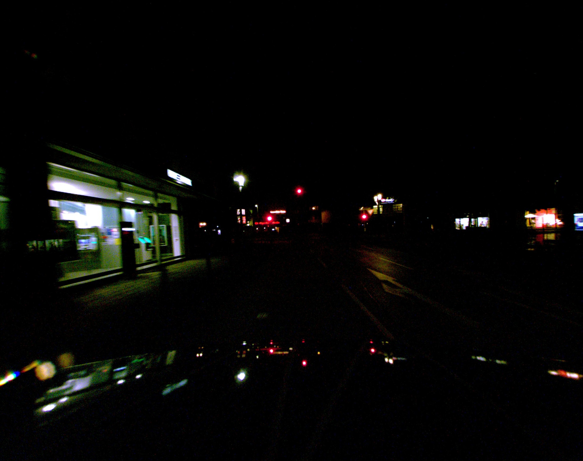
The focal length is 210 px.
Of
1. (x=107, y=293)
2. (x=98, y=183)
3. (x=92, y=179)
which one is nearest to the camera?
(x=107, y=293)

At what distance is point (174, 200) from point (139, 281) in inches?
218

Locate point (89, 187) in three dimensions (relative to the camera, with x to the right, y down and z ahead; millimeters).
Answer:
(-6814, -1449, 7375)

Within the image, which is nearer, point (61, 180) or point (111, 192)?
point (61, 180)

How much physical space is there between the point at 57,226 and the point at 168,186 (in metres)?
3.12

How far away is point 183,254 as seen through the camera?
11.8 meters

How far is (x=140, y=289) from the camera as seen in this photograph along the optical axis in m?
6.34

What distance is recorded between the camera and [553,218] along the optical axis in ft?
128

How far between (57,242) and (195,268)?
14.8 feet

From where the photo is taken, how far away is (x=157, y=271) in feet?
30.4

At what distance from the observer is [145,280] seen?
762cm

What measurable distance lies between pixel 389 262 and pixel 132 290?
32.4 feet

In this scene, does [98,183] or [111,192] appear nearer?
[98,183]

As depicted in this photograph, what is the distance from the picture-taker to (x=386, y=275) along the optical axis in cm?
713

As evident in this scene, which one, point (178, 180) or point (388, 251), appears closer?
point (178, 180)

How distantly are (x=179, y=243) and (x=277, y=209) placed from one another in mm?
50388

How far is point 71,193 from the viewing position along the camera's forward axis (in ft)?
26.2

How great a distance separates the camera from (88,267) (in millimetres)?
9684

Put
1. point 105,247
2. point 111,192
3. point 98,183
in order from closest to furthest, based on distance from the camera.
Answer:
point 98,183 → point 111,192 → point 105,247

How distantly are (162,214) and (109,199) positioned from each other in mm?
2278

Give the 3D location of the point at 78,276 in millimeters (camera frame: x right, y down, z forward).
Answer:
(-9362, 2014, 9555)

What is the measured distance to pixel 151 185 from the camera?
7.58 metres

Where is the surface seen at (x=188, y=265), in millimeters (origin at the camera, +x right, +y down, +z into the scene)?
(-5095, 1752, 10646)
